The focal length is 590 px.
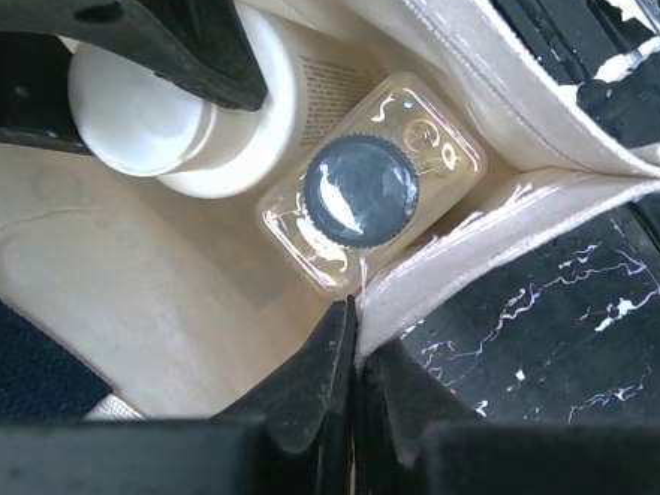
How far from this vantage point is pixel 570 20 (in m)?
0.32

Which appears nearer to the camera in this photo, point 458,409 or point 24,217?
point 458,409

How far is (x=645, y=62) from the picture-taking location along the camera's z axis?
31.8 centimetres

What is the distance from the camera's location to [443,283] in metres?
0.11

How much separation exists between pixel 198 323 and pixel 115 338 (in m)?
0.03

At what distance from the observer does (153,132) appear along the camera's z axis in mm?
163

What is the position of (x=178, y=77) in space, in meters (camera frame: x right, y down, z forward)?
(-0.036, -0.041, 0.145)

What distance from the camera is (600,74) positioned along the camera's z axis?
325 millimetres

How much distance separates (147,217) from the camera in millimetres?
218

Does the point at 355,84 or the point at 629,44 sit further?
the point at 629,44

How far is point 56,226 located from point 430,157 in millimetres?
120

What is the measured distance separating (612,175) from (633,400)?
29.0 cm

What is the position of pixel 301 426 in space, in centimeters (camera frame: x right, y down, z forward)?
(-0.4, 2.3, 7.6)

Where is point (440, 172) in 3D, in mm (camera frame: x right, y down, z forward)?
(36, -24, 189)

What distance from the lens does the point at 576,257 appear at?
338 millimetres

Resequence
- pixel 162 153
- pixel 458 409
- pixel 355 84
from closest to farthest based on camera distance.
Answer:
pixel 458 409 < pixel 162 153 < pixel 355 84

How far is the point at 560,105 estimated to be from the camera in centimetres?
10.3

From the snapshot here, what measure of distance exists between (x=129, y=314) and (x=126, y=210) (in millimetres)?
46

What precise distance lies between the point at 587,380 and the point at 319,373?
0.30 meters

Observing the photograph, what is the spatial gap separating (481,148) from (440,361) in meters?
0.20

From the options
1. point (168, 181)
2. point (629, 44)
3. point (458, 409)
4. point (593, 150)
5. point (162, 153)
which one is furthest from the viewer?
point (629, 44)

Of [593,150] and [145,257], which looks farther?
[145,257]

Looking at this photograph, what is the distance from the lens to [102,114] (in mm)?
168
